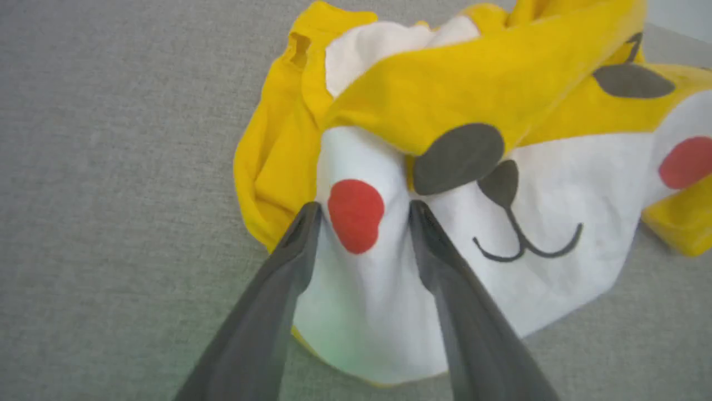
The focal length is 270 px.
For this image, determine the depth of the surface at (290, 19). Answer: 16.0 cm
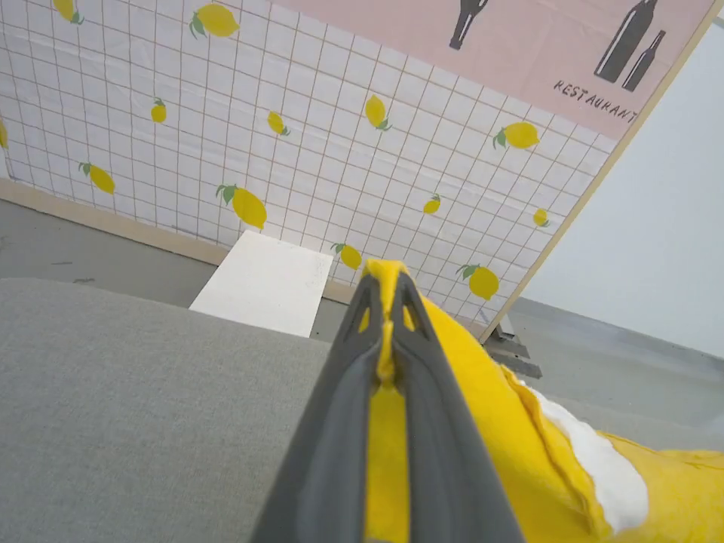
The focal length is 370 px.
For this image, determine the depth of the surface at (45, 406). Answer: 28.2 cm
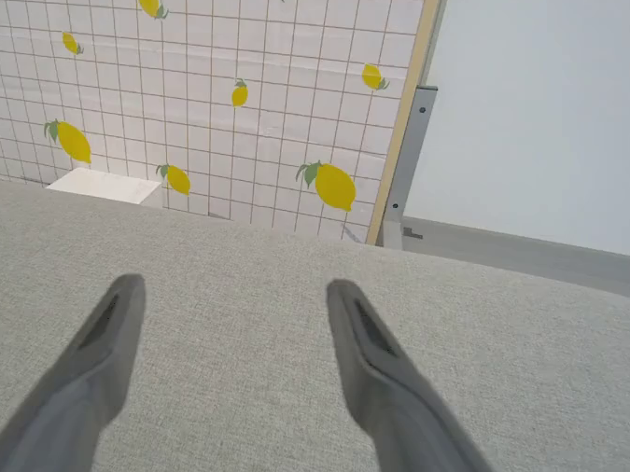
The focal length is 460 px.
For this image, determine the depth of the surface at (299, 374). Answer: 28.9 cm
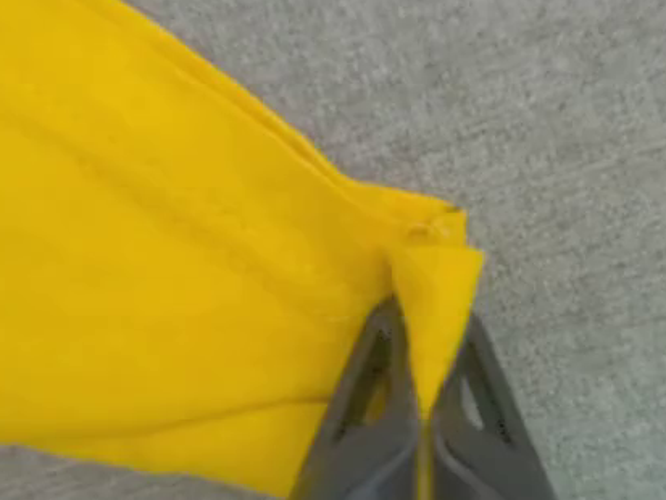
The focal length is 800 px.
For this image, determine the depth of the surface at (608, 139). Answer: 11.8 cm
